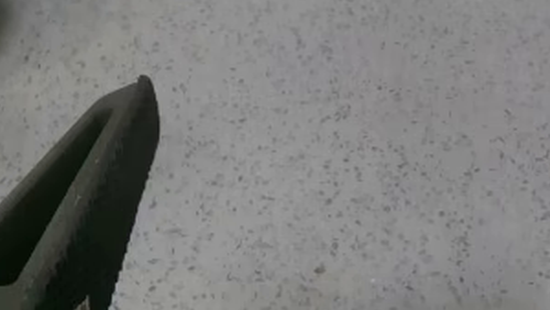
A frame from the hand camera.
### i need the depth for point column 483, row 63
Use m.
0.384 metres.

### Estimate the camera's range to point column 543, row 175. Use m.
0.320 metres.

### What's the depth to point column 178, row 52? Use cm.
40.1 centimetres.

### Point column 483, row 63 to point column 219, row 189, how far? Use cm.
19.5 centimetres.

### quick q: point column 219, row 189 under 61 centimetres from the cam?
Yes.

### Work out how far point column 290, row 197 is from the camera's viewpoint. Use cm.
31.7 centimetres.

